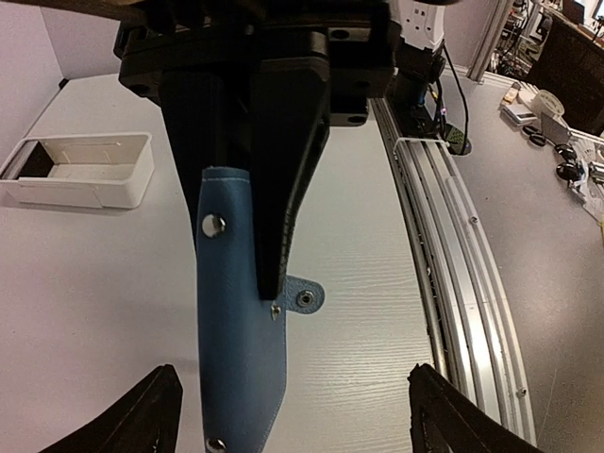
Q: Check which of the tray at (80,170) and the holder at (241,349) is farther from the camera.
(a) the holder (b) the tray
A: b
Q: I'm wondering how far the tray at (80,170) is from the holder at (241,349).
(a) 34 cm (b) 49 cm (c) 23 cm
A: b
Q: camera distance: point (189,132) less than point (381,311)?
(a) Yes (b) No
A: a
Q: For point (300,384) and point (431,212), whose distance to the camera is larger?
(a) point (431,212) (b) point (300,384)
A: a
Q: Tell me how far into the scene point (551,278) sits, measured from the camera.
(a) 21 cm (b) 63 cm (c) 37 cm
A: c
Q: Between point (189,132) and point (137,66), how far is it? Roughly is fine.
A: 3 cm
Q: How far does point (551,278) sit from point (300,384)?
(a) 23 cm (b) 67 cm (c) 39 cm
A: c
